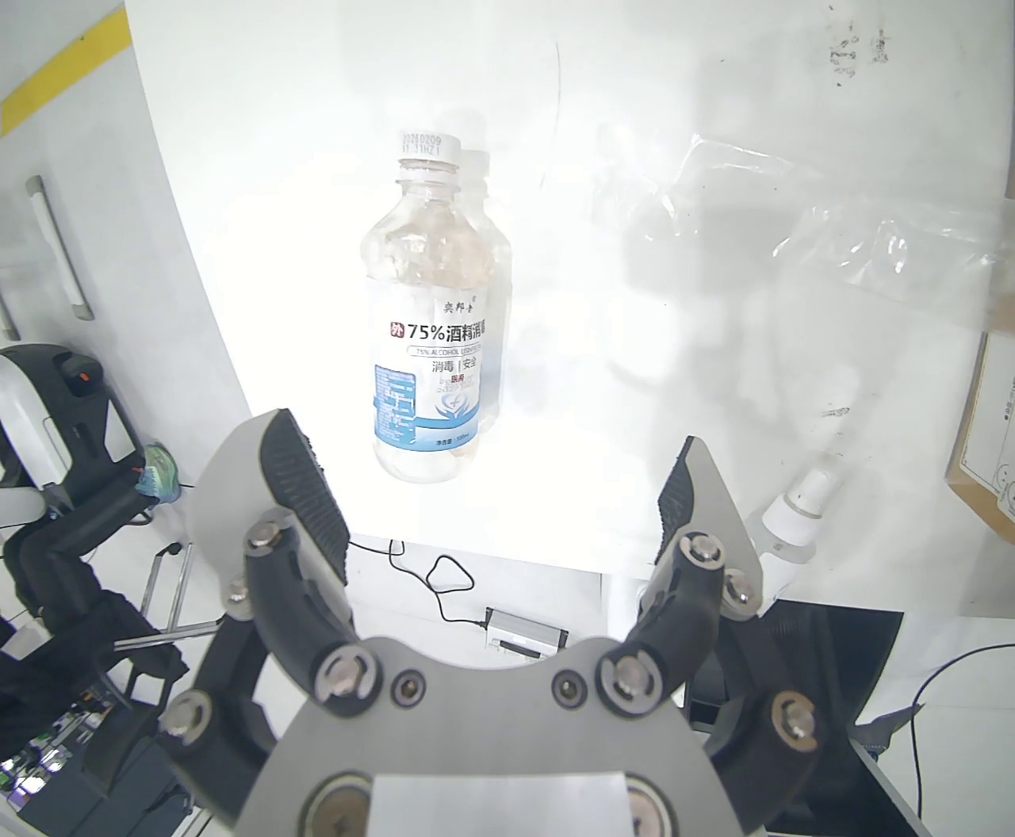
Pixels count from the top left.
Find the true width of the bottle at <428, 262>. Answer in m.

That'd be about 0.059 meters.

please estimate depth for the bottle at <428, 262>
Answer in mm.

Its depth is about 178 millimeters.

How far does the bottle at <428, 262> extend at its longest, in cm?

Somewhere around 17.9 centimeters.

